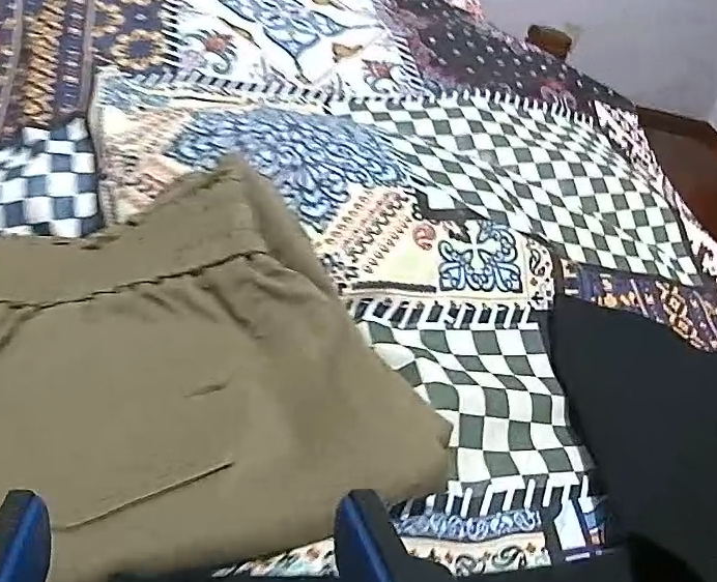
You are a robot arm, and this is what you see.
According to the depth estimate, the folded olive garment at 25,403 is 224 millimeters from the camera.
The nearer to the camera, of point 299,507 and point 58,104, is point 299,507.
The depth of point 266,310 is 264 millimeters.
